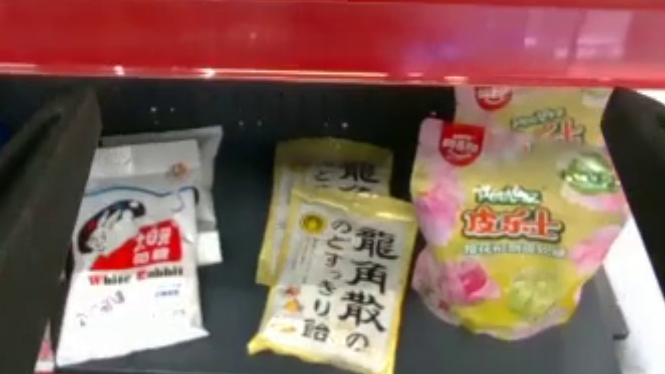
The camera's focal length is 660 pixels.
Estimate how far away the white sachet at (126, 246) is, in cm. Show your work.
Real size ≈ 21.2 cm
Edge pixels: (121, 146), (132, 353)
Size in the image = √((132 - 121)² + (353 - 146)²) = 207 px
Depth = focal length · real size / size in the image = 660 · 21.2 / 207 = 67.6 cm
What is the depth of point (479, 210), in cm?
54.7
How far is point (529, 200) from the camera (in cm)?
53.0
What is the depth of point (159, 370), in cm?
58.9
